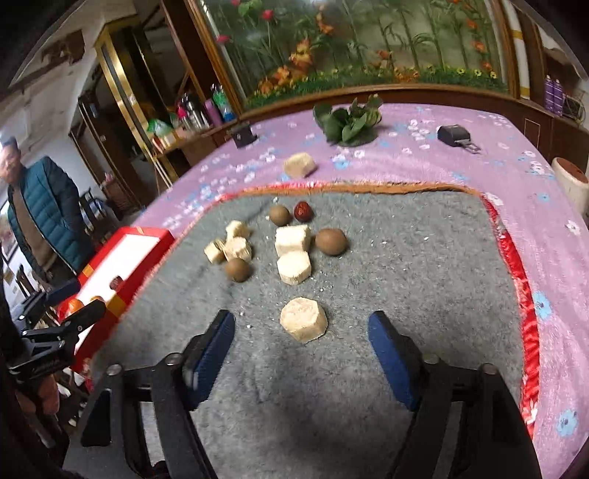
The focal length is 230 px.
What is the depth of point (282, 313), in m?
0.154
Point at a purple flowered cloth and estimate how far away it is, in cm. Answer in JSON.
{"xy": [478, 147], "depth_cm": 25.2}
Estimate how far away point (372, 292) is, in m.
0.162
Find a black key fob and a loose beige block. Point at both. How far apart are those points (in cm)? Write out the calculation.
Black key fob: pixel (454, 134), depth ≈ 26.7 cm
Loose beige block: pixel (300, 165), depth ≈ 31.0 cm
Offset in the image plane ≈ 26.0 cm
Depth offset = 31.0 - 26.7 = 4.3 cm
Straight-line distance = √(offset in the image plane² + depth offset²) = √(26.0² + 4.3²) = 26.4 cm
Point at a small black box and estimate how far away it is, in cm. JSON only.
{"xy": [243, 136], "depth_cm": 55.8}
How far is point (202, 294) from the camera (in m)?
0.213
